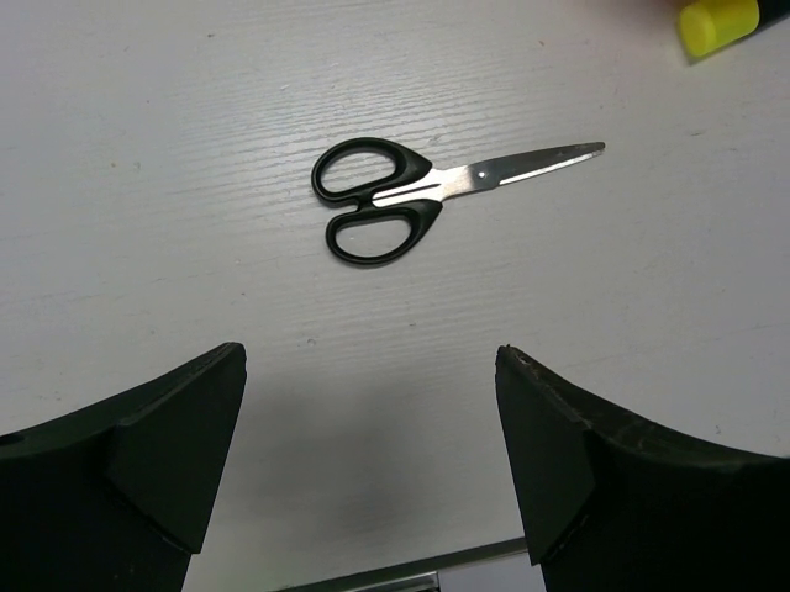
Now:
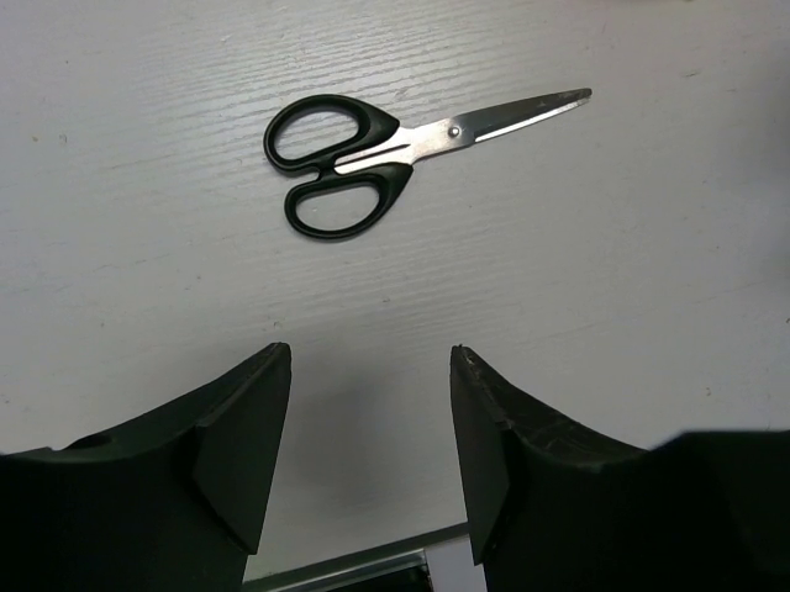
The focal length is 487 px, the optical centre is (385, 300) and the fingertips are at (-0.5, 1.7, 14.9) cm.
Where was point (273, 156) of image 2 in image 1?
[319, 188]
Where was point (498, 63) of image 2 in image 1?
[521, 117]
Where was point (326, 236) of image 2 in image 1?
[361, 261]
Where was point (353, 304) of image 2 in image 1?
[382, 326]
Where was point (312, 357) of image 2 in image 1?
[340, 374]
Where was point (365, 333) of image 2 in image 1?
[391, 354]
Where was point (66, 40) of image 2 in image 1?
[149, 83]
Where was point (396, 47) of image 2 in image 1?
[432, 100]
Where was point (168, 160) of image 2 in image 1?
[225, 188]
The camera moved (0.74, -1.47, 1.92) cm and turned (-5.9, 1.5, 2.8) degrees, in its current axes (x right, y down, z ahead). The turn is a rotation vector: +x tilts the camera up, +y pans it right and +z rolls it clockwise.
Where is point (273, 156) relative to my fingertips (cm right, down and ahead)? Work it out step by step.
Same point in image 1: (319, 188)
Lens distortion: small
With the camera's turn undone = (319, 188) rotated by (5.9, -1.5, -2.8) degrees = (297, 137)
Disparity in x = 297 - 273 = 24 px
Pixels from centre = 297 - 385 = -88 px
Depth = (focal length * move right - pixels from centre * move ahead) / disparity = (487 * 0.74 - (-88) * 1.92) / 24 = (360.38 - (-168.96)) / 24 = 529.34 / 24 = 22.1 cm
Right of the camera = (x - centre x) * depth / focal length = (273 - 385) * 22.1 / 487 = -5.1 cm
Down from the camera = (y - centre y) * depth / focal length = (156 - 300) * 22.1 / 487 = -6.5 cm
From the fingertips = (right, down, depth) - fingertips = (-5.1, -6.5, 22.1) - (-0.5, 1.7, 14.9) = (-4.6, -8.2, 7.2) cm
Between the fingers? no
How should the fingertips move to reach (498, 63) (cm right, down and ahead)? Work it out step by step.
Same point in image 1: (521, 117)
Lens distortion: small
With the camera's turn undone = (521, 117) rotated by (5.9, -1.5, -2.8) degrees = (503, 52)
Disparity in y = 52 - 63 = -11 px
Pixels from centre = 52 - 300 = -248 px
Depth = (focal length * move down - pixels from centre * move ahead) / disparity = (487 * (-1.47) - (-248) * 1.92) / (-11) = (-715.89 - (-476.16)) / (-11) = -239.73 / (-11) = 21.8 cm
Right of the camera ≈ 5.1 cm
Down from the camera ≈ -10.8 cm
From the fingertips = (right, down, depth) - fingertips = (5.1, -10.8, 21.8) - (-0.5, 1.7, 14.9) = (5.6, -12.5, 6.9) cm
Between the fingers? no
